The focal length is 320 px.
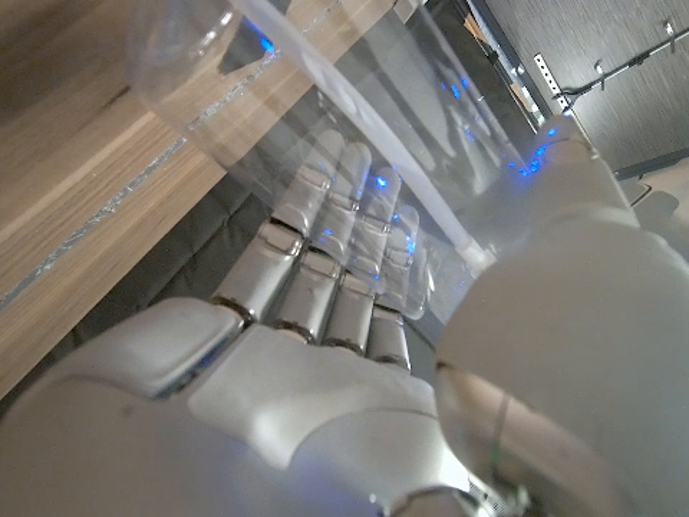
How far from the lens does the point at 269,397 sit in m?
0.064

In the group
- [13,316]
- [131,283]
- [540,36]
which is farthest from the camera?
[540,36]

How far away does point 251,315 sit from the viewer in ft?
0.284

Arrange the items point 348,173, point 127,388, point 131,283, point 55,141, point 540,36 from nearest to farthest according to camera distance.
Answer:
point 127,388 → point 348,173 → point 55,141 → point 131,283 → point 540,36

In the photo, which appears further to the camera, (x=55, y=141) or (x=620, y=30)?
(x=620, y=30)

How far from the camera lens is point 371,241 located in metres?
0.117

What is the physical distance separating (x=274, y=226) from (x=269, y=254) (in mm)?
13

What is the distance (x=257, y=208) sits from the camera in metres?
0.606

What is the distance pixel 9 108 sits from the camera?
150 mm

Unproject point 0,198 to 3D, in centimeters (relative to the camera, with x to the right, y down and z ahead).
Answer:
(-18.1, -2.9, 18.5)

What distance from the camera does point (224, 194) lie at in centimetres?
58.4

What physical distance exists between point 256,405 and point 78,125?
0.677 ft

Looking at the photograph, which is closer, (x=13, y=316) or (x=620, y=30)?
(x=13, y=316)

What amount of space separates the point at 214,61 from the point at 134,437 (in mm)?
99

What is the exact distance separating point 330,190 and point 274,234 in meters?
0.025

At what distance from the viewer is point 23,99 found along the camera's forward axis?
154 mm

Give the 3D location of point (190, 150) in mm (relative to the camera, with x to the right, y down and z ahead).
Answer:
(-162, -106, 358)

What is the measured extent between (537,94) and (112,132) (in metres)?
2.537

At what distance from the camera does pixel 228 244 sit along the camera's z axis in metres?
0.582

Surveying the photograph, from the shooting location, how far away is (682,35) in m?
1.468

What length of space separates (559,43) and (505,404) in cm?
248.8

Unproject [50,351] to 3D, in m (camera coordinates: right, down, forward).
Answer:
(-0.409, 0.121, 0.478)
